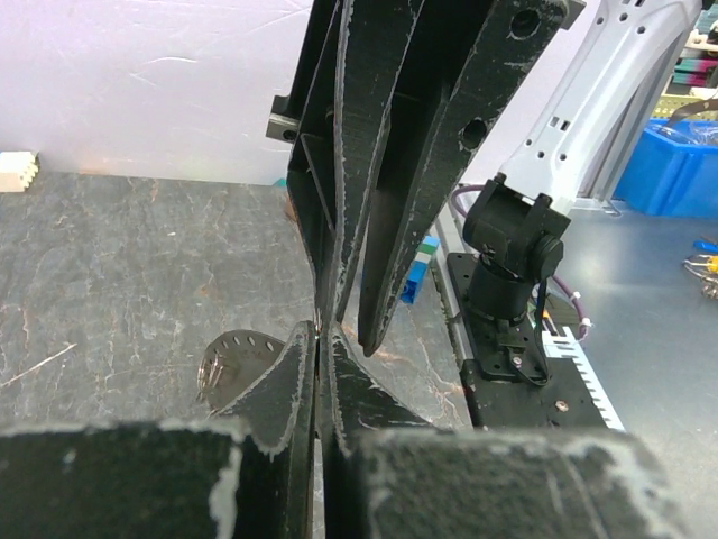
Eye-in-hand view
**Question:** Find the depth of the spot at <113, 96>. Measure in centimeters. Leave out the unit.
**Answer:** 68.1

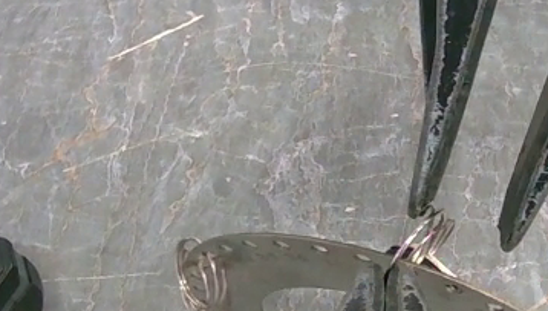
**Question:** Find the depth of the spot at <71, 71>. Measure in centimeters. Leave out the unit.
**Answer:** 46.3

